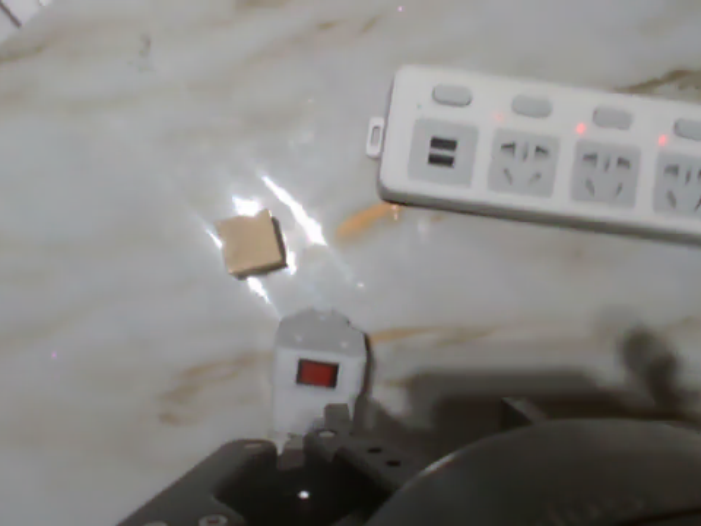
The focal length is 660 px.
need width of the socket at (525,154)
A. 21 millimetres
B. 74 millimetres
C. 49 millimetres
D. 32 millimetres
D. 32 millimetres
